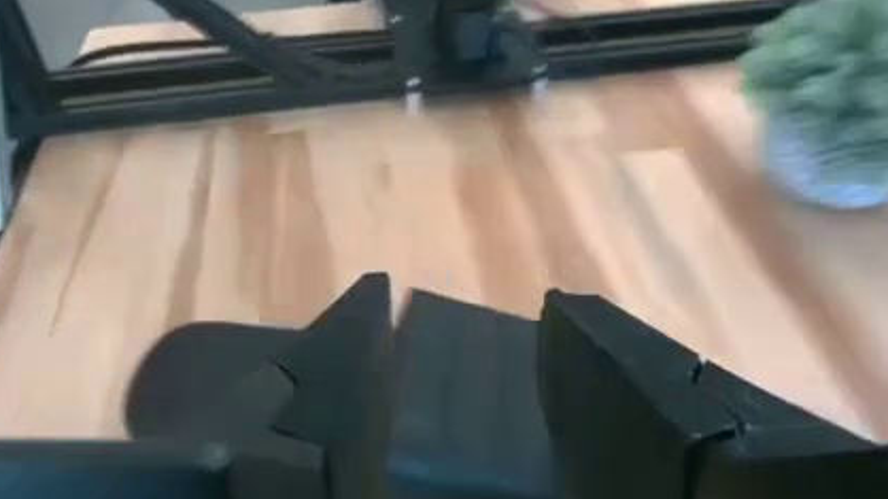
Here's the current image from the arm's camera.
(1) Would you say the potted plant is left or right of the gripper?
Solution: right
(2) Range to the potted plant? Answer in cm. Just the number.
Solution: 38.3
